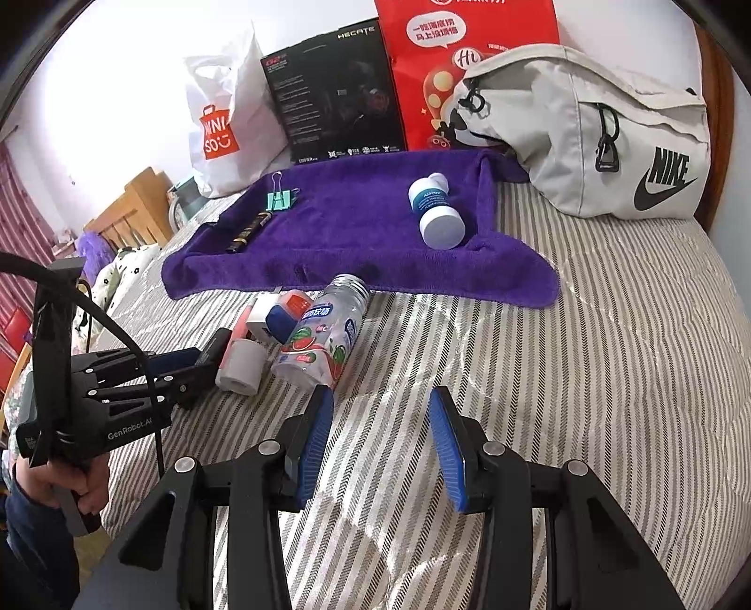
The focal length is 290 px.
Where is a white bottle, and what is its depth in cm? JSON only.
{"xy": [314, 356], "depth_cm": 14.9}
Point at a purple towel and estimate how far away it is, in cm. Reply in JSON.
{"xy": [350, 221], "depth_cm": 29.2}
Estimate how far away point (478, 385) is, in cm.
16.0
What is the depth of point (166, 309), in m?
0.287
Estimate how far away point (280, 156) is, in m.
0.444
